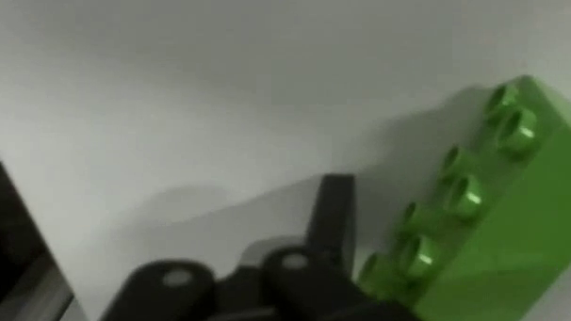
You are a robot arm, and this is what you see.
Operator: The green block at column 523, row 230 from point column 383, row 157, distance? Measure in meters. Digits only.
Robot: 0.037
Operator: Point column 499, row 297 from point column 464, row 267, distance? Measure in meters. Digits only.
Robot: 0.011
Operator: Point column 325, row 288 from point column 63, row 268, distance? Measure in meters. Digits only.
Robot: 0.086
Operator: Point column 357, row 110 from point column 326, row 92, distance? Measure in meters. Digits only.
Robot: 0.008
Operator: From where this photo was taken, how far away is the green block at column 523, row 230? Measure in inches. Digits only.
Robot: 5.0
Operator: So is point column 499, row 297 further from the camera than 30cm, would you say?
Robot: no
